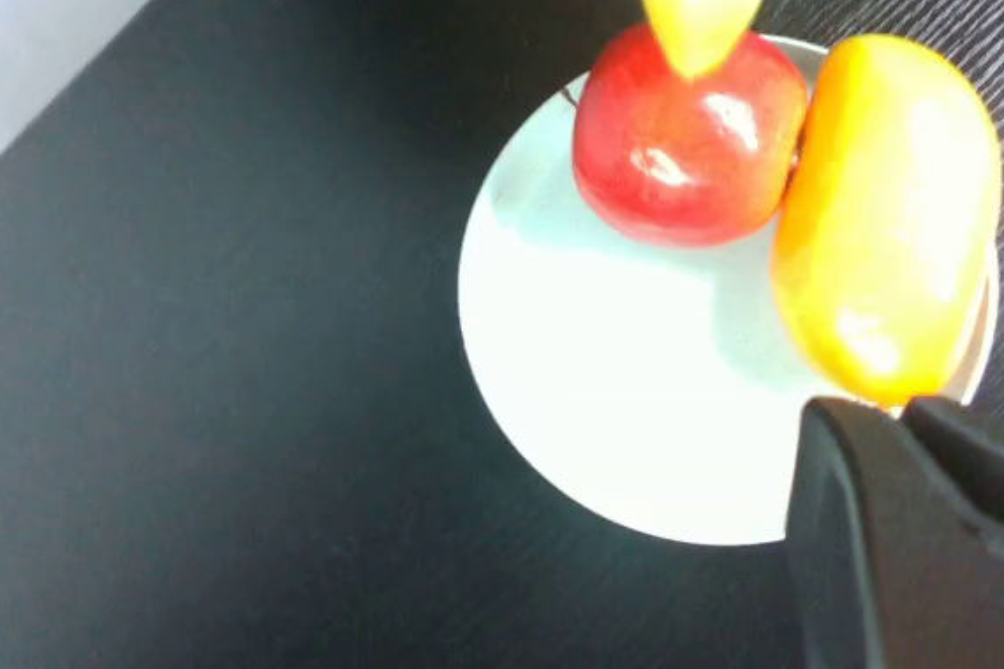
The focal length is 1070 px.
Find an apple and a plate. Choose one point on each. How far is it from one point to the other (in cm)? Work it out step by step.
Apple: at (687, 143), depth: about 35.9 cm
Plate: at (626, 405), depth: about 40.6 cm
Gap across the image: about 9.5 cm
Depth gap = 40.6 - 35.9 = 4.7 cm
Distance = sqrt(gap across the image^2 + depth gap^2) = sqrt(9.5^2 + 4.7^2) = 10.6 cm
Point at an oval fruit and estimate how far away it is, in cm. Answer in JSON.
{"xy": [888, 212], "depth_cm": 34.9}
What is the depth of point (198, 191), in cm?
49.5
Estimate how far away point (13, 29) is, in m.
0.530
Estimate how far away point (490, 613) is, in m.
0.409
